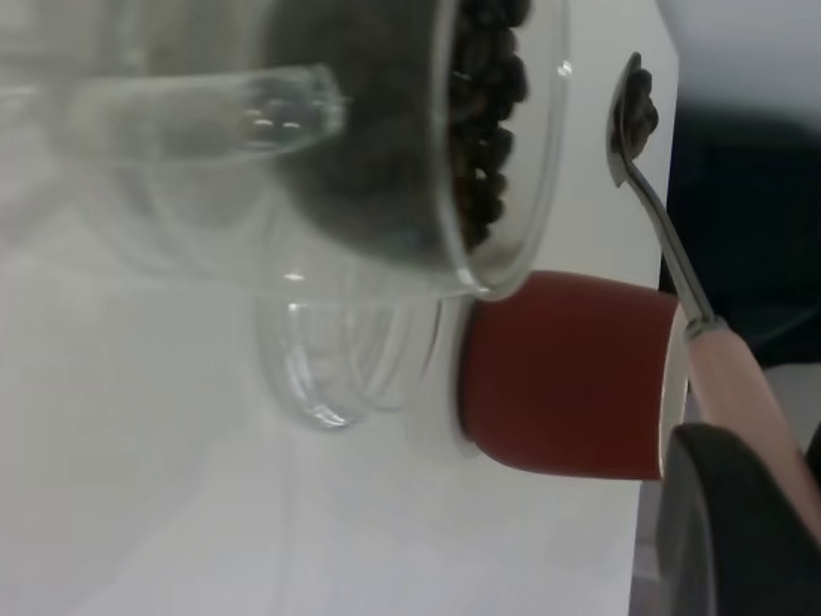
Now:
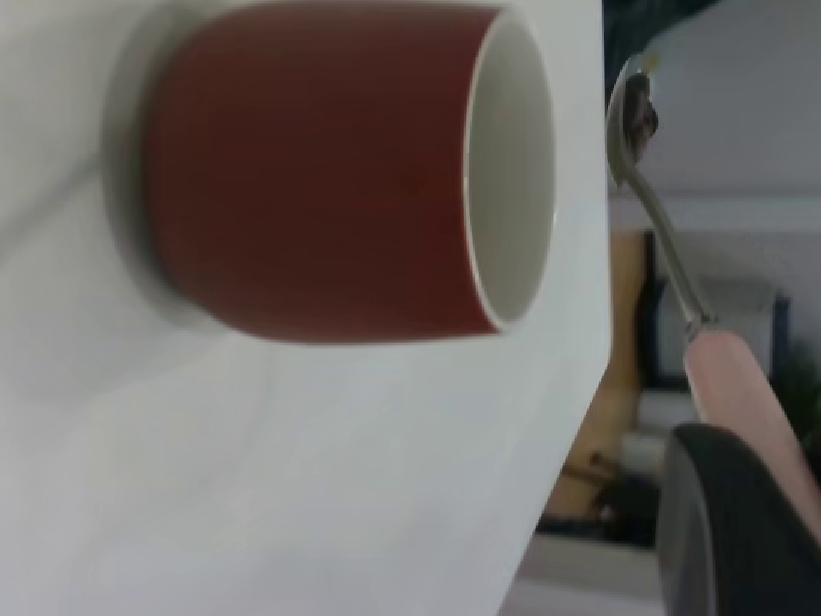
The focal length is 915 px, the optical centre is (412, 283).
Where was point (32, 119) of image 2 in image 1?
[431, 304]
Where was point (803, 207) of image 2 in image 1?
hidden
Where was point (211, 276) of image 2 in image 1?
[489, 414]
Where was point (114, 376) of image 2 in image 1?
[420, 462]
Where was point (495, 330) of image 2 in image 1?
[656, 477]
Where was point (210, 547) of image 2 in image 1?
[423, 610]
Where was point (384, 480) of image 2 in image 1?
out of view
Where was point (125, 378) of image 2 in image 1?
[422, 466]
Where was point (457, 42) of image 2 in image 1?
[660, 312]
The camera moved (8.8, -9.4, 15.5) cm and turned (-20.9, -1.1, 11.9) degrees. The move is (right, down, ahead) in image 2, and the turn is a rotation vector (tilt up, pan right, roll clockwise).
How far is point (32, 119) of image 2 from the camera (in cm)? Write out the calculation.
In image 1: (431, 304)
Lens distortion: small
Without the rotation = (431, 304) rotated by (20.9, 1.1, -11.9) degrees = (418, -47)
Parallax in x = 418 - 32 = 386 px
Pixels from centre = 418 - 412 = 6 px
Depth = (focal length × move right - pixels from centre × move ahead) / parallax = (915 × 8.8 - 6 × 15.5) / 386 = (8052 - 93) / 386 = 7959 / 386 = 20.6 cm
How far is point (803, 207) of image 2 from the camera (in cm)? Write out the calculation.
In image 1: hidden, so can't triangulate
Depth ≈ 154.1 cm
